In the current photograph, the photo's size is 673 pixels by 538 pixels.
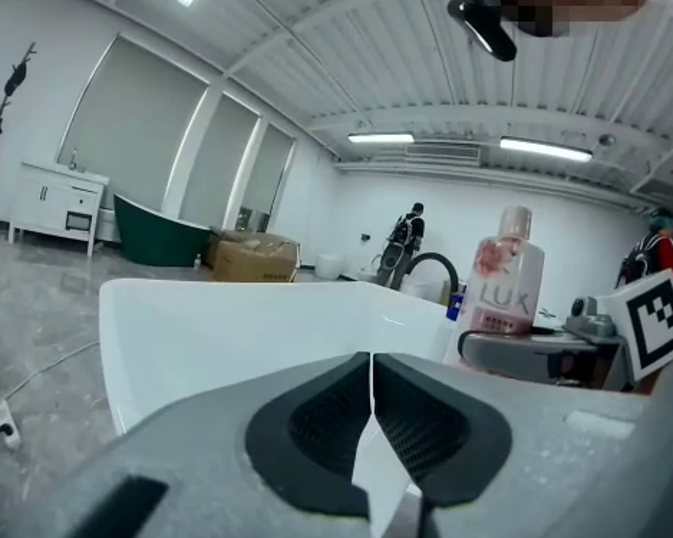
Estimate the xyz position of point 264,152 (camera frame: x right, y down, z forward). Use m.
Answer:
(-1.394, -2.129, 3.684)

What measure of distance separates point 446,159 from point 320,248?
350.5 centimetres

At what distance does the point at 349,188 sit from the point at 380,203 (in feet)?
3.140

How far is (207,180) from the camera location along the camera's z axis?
3145 millimetres

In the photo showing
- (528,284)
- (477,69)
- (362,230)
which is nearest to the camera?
(528,284)

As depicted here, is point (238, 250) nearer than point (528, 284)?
No

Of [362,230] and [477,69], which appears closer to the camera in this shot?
[477,69]

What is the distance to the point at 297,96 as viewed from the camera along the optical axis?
301.2 cm

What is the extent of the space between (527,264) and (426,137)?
3.861 m

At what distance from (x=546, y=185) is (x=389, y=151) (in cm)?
304.8

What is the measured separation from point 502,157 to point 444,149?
3.625 feet

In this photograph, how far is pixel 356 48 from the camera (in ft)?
5.658

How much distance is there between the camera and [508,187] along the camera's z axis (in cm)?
298.7

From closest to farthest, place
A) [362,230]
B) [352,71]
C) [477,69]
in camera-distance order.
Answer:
[477,69], [352,71], [362,230]

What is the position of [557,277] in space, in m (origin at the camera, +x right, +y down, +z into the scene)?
(3.677, 0.244, 2.548)

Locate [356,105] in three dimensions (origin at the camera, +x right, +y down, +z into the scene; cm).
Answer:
(22.3, -236.0, 262.1)

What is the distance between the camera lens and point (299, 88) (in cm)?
276.9

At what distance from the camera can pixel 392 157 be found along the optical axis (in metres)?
4.025

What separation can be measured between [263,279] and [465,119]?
323.9 centimetres

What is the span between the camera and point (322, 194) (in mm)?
4933

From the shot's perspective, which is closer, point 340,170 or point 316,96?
point 316,96

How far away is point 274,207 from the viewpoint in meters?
4.211

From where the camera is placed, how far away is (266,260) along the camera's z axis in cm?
250.2
